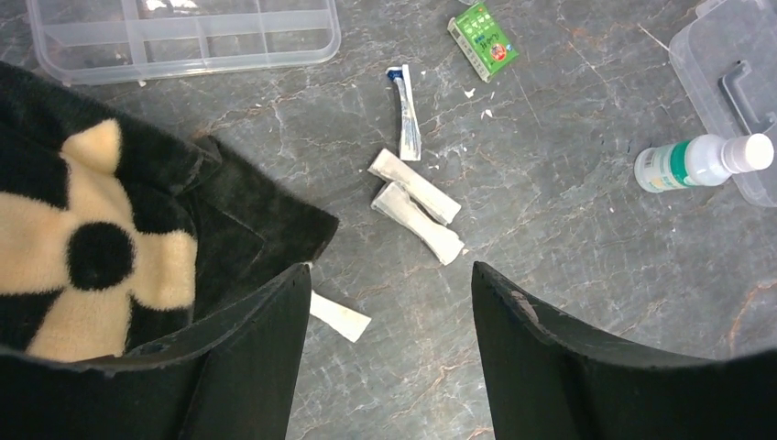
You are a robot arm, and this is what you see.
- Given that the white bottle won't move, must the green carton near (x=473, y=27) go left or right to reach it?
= right
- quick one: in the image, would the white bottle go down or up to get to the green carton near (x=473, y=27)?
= up
